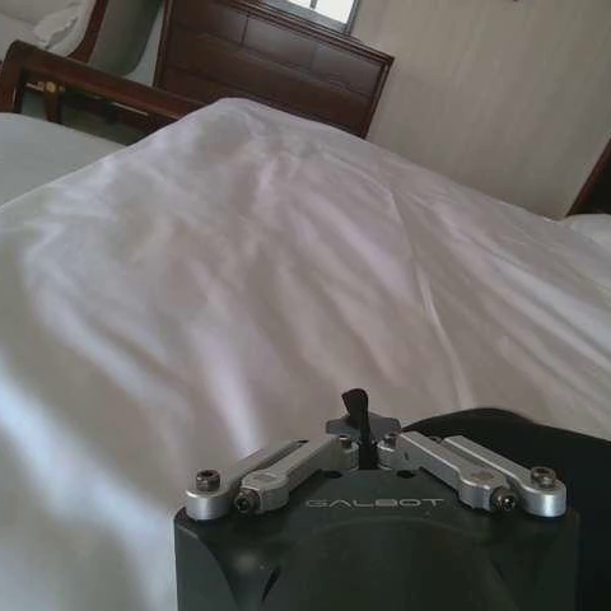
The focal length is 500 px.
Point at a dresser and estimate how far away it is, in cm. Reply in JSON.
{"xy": [223, 47], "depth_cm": 253.3}
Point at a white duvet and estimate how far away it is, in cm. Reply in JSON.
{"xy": [169, 311], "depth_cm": 35.5}
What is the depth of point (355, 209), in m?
0.720
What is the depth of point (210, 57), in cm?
255.0
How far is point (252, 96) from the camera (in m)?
2.648
